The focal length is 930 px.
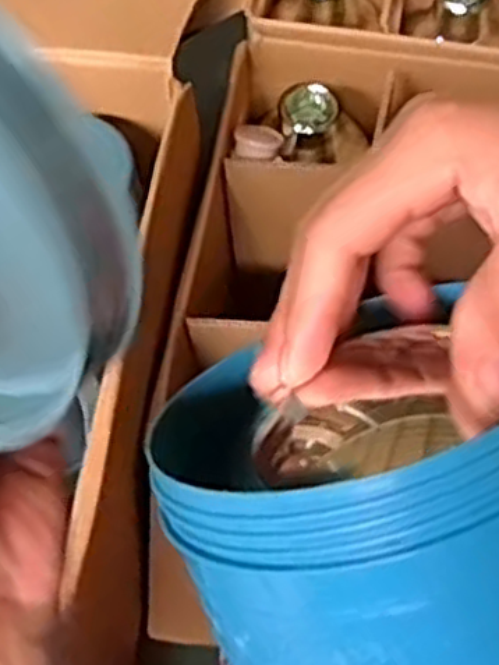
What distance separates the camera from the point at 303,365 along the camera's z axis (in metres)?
0.253

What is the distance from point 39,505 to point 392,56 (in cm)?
56.0

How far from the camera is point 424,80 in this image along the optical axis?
0.721 meters

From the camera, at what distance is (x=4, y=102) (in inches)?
7.14

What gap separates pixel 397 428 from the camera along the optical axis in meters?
0.265

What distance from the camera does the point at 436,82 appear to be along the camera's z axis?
2.354ft

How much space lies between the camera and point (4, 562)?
253 mm

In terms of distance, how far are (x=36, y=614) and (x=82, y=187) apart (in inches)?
4.93

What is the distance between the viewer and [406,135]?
0.239 meters

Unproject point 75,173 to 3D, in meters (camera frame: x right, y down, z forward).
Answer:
(-0.035, -0.032, 0.191)

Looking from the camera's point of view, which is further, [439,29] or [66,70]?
[439,29]

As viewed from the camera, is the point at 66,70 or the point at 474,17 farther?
the point at 474,17

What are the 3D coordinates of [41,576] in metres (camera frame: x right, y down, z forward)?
(-0.056, 0.066, 0.261)

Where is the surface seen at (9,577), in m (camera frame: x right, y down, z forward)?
(-0.062, 0.064, 0.253)

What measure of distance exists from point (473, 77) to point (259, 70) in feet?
0.570

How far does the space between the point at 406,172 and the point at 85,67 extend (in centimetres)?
44.2

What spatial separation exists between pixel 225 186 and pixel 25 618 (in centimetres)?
48.7

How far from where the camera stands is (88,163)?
19.2 centimetres

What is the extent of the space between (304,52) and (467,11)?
0.466 ft

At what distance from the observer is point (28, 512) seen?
0.264 meters
